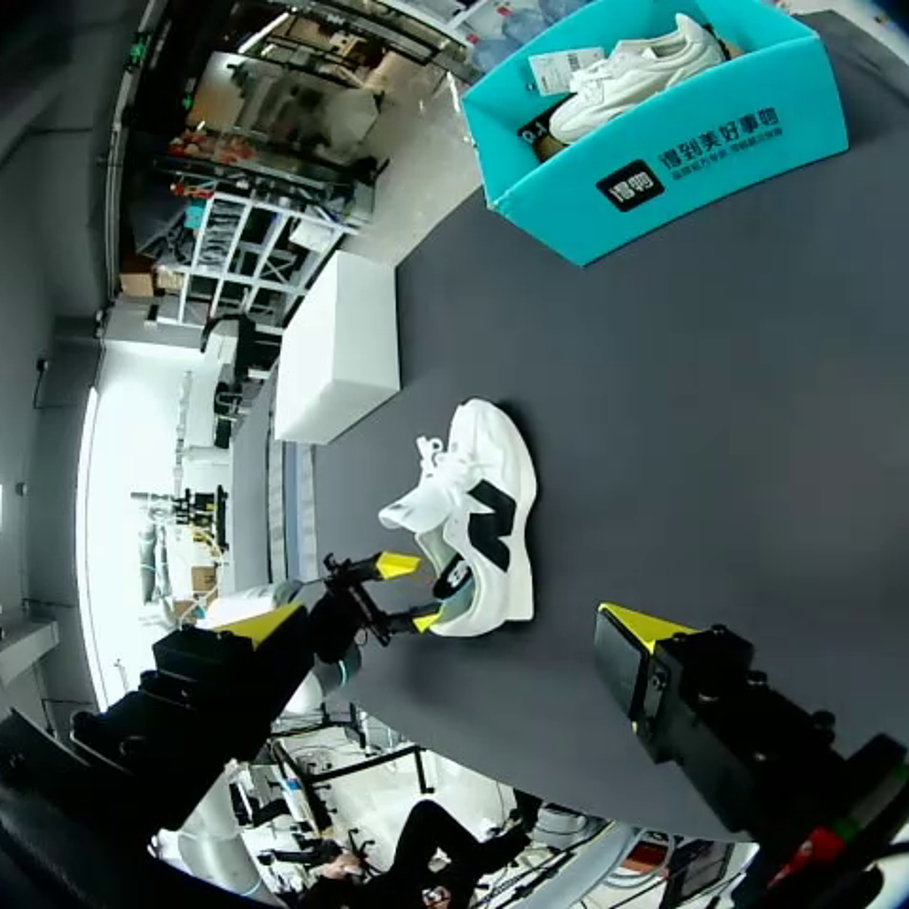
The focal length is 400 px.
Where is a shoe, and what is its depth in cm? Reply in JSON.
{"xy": [466, 512], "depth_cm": 43.8}
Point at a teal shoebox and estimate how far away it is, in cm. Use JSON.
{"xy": [629, 190], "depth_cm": 29.5}
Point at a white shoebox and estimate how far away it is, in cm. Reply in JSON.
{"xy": [339, 364], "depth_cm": 65.0}
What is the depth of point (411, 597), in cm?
66.5
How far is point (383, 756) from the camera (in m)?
1.69
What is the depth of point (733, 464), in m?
0.29
